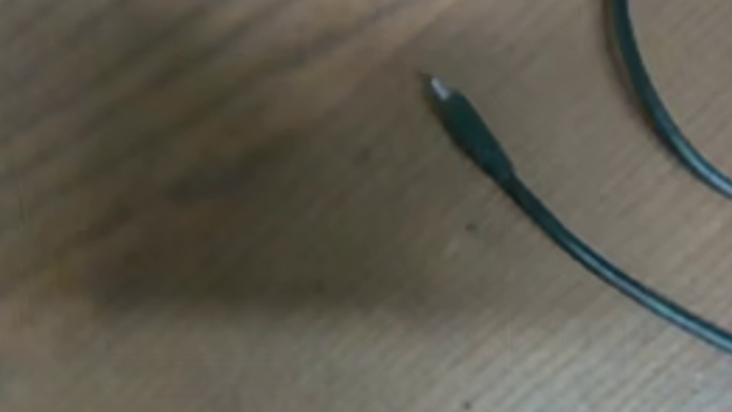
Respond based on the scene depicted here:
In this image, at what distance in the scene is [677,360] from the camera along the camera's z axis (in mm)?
238

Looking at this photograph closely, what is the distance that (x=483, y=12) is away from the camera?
263 millimetres

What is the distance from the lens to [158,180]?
10.36 inches

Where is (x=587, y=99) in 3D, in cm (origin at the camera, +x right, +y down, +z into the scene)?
(6.3, -3.0, 25.5)

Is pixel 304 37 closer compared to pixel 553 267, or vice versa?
pixel 553 267

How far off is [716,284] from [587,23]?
8.2 centimetres

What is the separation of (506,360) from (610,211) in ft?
0.17

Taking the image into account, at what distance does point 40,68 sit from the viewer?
27.4 cm

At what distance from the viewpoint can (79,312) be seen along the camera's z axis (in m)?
0.26

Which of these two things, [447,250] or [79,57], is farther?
[79,57]

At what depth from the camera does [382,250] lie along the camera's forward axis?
25.2cm

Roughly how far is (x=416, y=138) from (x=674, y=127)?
72 millimetres

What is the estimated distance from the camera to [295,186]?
25.9cm

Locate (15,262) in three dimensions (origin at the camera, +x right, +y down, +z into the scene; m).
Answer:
(-0.095, 0.016, 0.263)

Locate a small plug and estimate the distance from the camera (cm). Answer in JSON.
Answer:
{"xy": [452, 96], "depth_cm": 25.8}

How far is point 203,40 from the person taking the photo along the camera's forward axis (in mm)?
270

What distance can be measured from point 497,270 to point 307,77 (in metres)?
0.08
